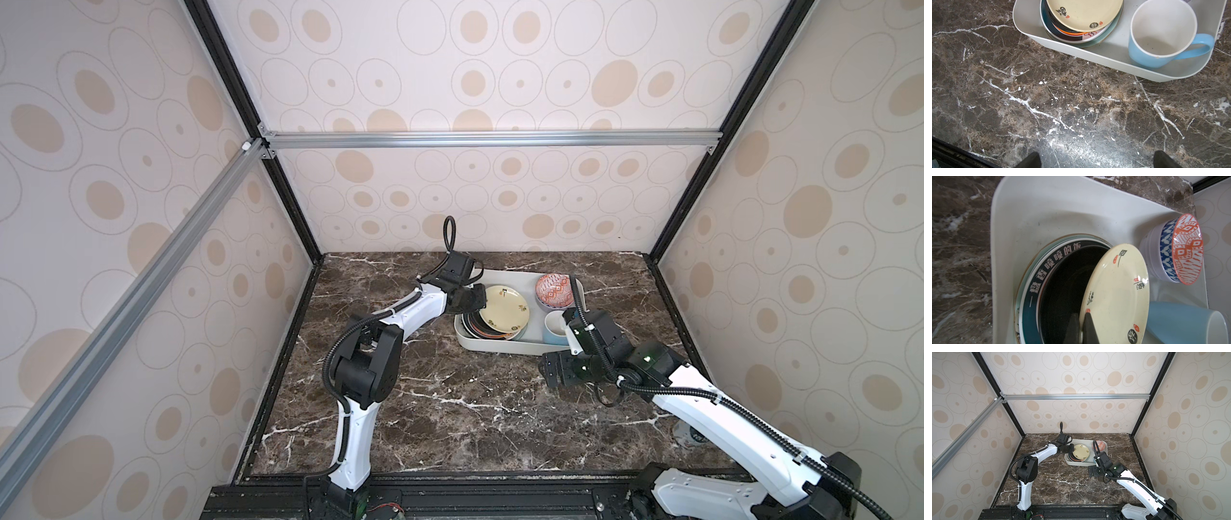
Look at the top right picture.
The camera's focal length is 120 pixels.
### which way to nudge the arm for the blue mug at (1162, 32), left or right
It's right for the blue mug at (1162, 32).

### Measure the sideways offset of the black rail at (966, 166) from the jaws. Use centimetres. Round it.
It's 35 cm left.

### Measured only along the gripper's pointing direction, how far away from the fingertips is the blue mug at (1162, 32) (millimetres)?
Approx. 157 mm.

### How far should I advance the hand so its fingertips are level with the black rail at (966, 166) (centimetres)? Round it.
Looks like 14 cm.

